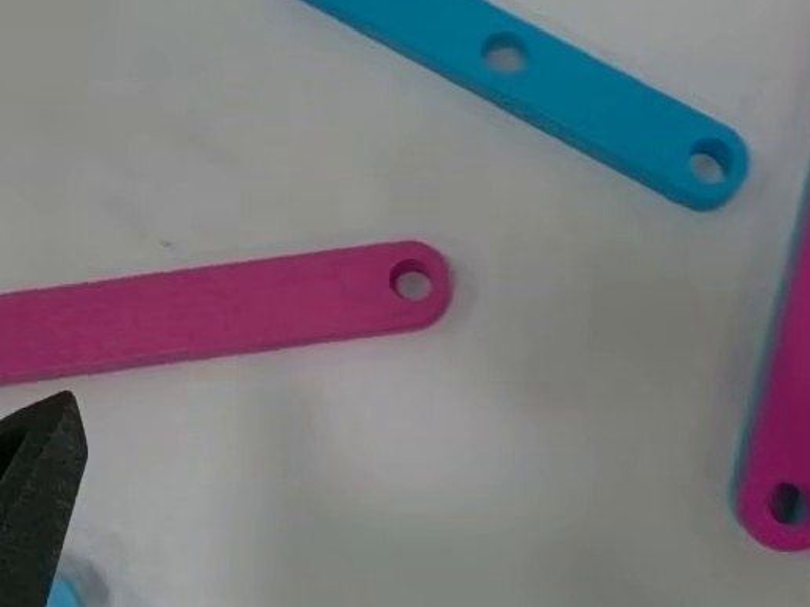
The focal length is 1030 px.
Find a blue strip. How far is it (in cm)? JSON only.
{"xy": [509, 55], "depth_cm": 22.6}
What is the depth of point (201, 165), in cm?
22.3
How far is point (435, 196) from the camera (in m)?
0.223
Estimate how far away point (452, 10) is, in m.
0.222
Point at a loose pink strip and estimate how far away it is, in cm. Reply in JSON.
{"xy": [140, 319], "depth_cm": 21.0}
